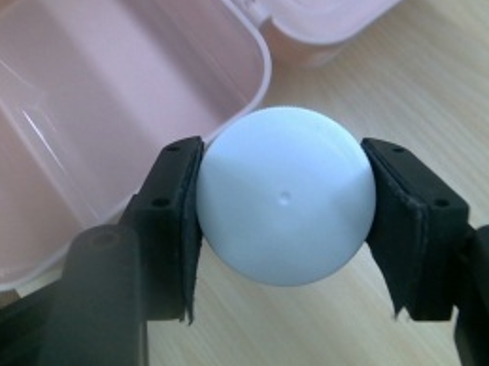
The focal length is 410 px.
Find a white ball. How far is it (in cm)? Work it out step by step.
Location: (286, 200)
Opposite edges: (286, 108), (286, 283)
Span in pixels = 283 − 108 = 175 px
True span ≈ 3.6 cm
Depth = focal length × true span ÷ span in pixels = 410 × 3.6 ÷ 175 = 8.4 cm
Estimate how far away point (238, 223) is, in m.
0.083
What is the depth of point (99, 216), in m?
0.291
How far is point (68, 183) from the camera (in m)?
0.297
